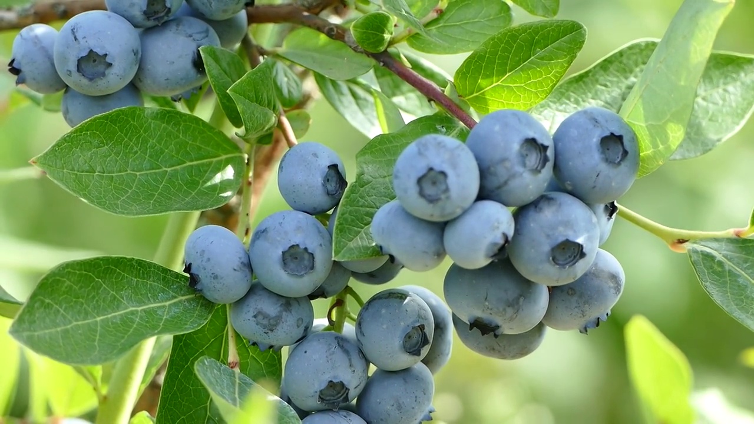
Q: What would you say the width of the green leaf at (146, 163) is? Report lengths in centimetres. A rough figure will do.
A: 2 centimeters.
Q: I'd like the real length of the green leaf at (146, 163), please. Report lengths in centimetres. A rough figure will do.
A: 3 centimeters.
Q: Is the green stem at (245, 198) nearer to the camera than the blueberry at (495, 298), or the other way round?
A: The blueberry.
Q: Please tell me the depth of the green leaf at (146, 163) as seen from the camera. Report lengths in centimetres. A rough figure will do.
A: 21 centimeters.
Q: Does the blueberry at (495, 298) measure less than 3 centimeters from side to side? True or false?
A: True.
